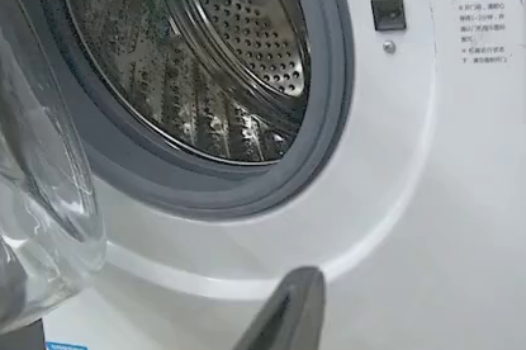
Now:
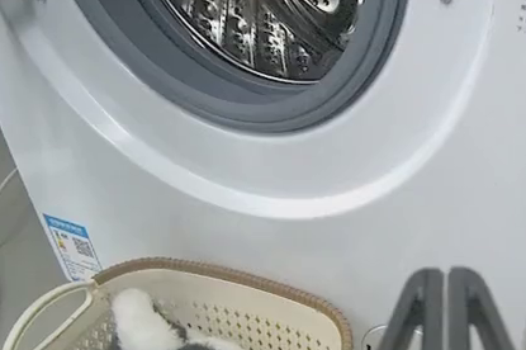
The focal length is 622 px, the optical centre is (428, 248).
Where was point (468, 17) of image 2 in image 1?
[414, 60]
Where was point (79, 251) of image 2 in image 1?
out of view
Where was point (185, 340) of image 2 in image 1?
out of view
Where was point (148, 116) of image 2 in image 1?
[130, 223]
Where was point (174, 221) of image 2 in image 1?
[172, 323]
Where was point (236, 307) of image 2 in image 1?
out of view
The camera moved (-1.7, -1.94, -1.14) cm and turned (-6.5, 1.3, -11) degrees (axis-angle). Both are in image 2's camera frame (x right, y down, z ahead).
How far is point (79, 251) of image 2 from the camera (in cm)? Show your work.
In image 1: out of view, so can't triangulate
Depth ≈ 76.0 cm
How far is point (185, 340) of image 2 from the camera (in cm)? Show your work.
In image 1: out of view, so can't triangulate
Depth ≈ 63.0 cm
